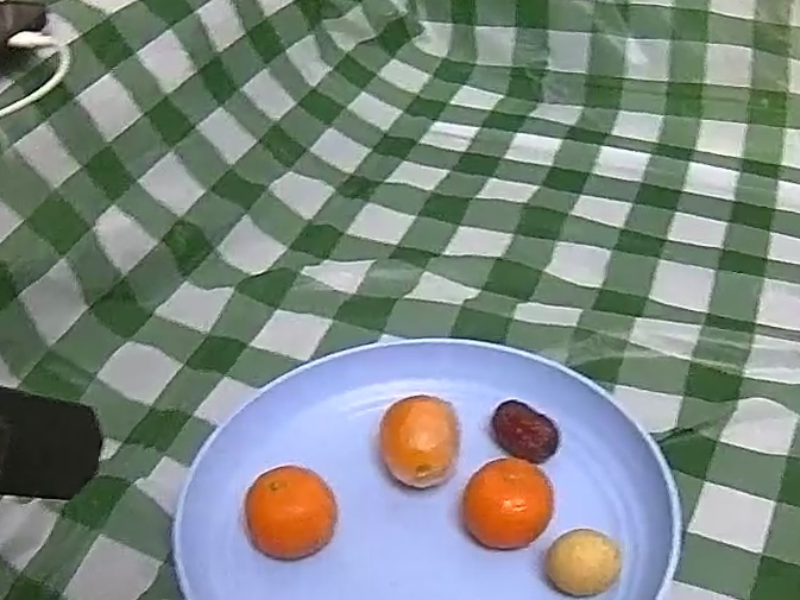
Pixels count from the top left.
Would a leftward swipe starting at the orange fruit at (x=290, y=503), as seen by the camera, head toward the dark red fruit at (x=528, y=433)? no
Which side of the dark red fruit at (x=528, y=433) is the orange fruit at (x=290, y=503) not on, left or right? right
Does a leftward nudge carry the yellow fruit at (x=587, y=562) away from the centre or toward the centre of the image? toward the centre
